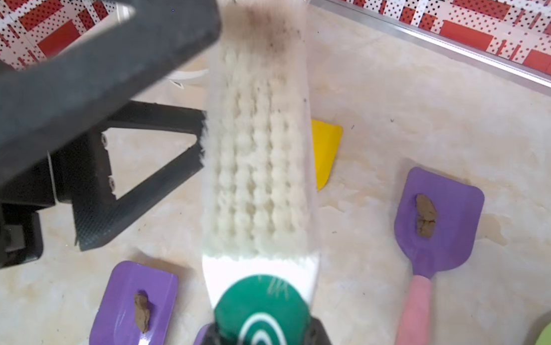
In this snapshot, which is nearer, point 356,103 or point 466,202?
point 466,202

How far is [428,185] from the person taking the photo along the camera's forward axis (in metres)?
0.348

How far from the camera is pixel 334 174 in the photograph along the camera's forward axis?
37.7 centimetres

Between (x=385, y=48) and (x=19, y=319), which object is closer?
(x=19, y=319)

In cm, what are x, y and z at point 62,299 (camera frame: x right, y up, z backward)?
(-21.0, -11.5, -32.4)

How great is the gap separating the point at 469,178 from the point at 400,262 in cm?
12.2

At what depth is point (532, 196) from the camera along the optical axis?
358 mm

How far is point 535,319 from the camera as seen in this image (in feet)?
0.999

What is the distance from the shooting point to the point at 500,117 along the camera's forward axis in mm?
405

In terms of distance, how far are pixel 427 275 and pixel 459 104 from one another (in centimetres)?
21.1

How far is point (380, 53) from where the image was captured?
46.3cm

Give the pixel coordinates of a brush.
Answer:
(258,154)

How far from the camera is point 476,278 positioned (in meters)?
0.321

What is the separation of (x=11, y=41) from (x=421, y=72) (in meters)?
0.589

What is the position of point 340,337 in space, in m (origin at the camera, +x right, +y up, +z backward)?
(0.056, -0.133, -0.303)

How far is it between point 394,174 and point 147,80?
1.149 feet

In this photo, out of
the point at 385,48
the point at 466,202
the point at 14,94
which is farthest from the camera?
the point at 385,48

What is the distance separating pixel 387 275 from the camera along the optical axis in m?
0.325
